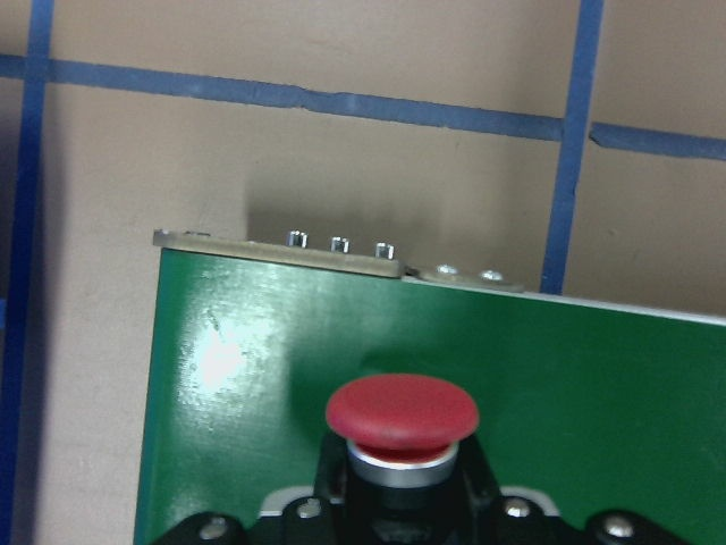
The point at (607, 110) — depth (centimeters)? 23.0 centimeters
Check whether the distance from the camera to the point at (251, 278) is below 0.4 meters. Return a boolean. true
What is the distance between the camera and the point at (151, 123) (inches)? 9.2 inches
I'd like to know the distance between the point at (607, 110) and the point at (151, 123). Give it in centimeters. 20.2 centimeters
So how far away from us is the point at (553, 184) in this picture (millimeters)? 231 millimeters
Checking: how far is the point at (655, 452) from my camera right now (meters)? 0.169 meters
